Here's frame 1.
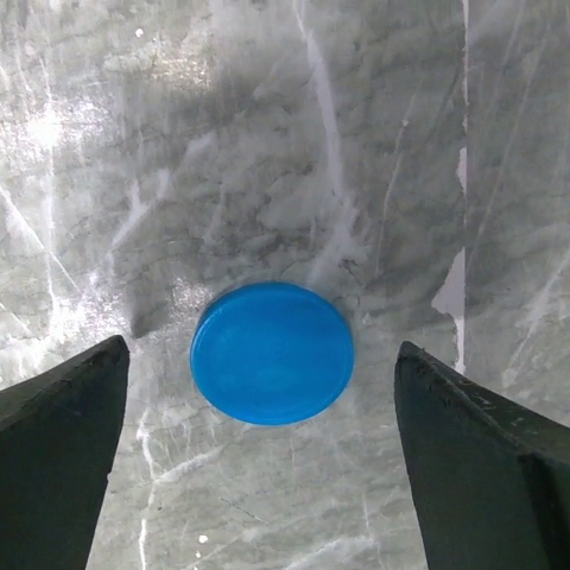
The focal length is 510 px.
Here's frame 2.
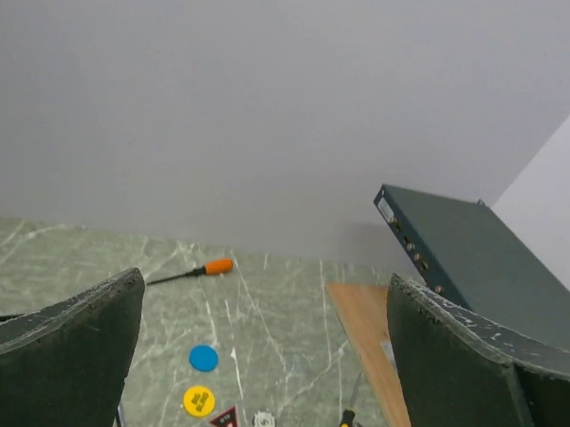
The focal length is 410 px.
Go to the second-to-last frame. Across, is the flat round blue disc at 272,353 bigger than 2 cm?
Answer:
yep
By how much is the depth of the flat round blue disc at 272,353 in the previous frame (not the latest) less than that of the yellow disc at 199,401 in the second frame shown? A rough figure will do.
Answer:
48 cm
